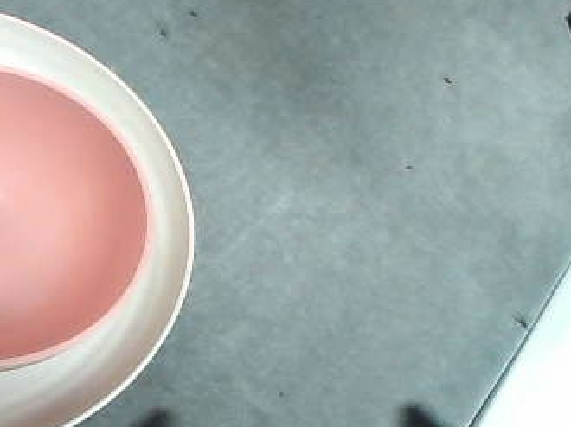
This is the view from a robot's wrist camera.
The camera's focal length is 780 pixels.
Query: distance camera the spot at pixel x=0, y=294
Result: About 32.0 cm from the camera.
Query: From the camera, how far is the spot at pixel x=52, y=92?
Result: Roughly 31.0 cm from the viewpoint.
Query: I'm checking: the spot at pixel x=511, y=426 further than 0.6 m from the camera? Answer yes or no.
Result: no
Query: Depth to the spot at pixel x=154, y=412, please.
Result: I'd estimate 32.9 cm.
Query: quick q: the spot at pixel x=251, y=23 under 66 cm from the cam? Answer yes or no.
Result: yes
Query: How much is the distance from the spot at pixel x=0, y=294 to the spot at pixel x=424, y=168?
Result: I get 24.6 cm.
